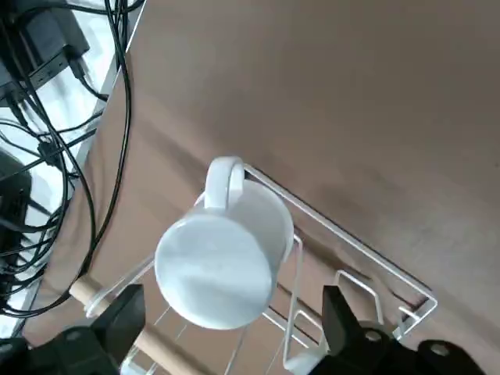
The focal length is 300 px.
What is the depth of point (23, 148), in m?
0.408
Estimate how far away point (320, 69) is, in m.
0.267
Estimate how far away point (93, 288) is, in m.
0.175
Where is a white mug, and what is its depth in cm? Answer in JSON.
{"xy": [223, 262], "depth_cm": 15.3}
